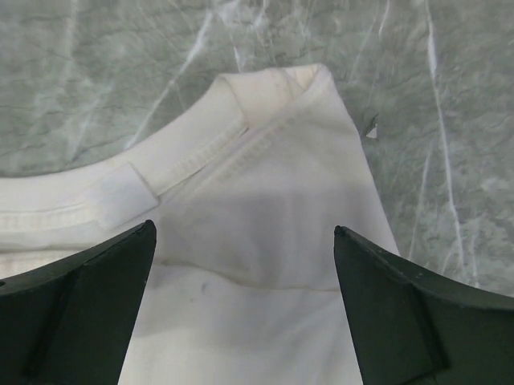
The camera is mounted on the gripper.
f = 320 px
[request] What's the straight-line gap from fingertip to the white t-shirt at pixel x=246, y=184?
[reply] 3.6 cm.
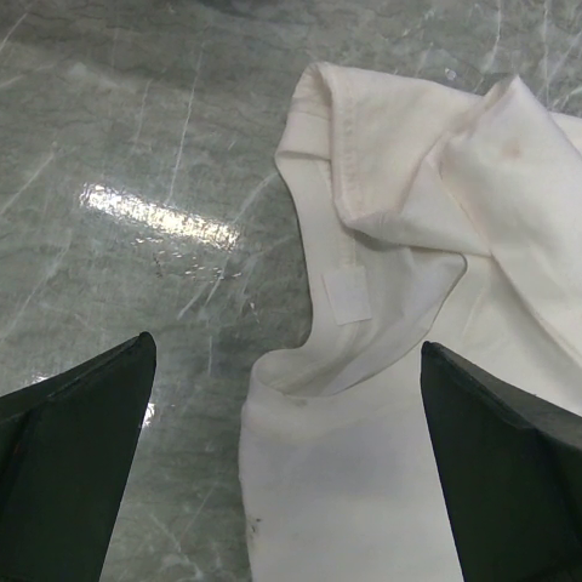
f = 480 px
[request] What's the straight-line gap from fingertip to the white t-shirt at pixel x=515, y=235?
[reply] 15.9 cm.
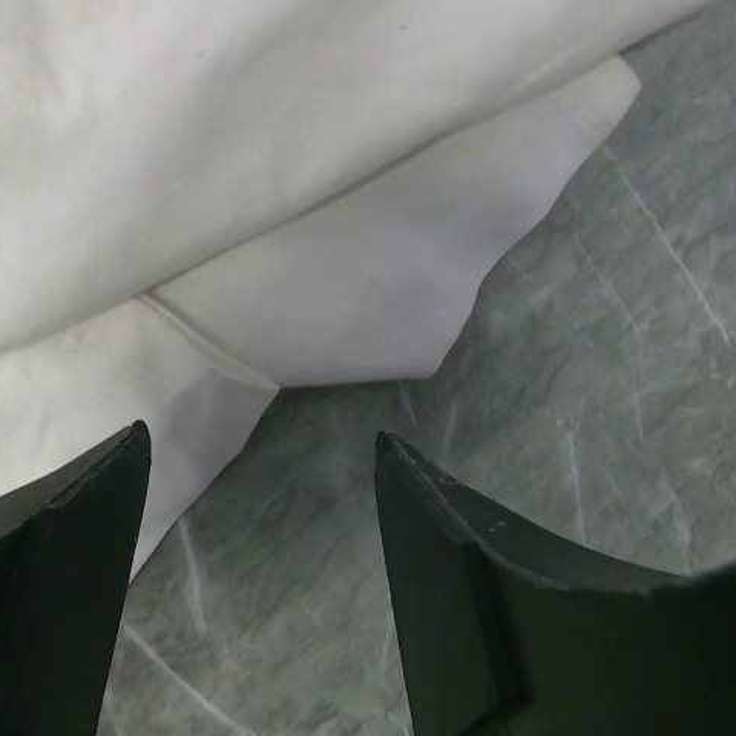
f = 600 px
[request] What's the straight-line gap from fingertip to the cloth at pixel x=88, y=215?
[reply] 6.7 cm.
